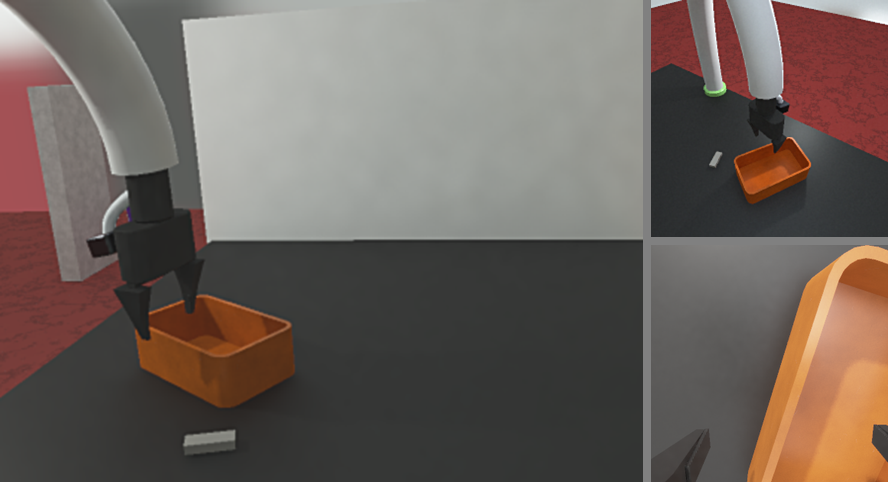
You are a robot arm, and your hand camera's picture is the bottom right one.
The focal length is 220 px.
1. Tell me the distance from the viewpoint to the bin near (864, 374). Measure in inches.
I'd estimate 6.4 in.
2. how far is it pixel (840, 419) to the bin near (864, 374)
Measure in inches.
My estimate is 1.6 in.
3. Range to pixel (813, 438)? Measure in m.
I'd say 0.173 m.
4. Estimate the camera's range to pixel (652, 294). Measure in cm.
Maybe 15.0 cm.
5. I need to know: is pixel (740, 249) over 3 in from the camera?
yes
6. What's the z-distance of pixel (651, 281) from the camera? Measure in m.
The depth is 0.148 m.
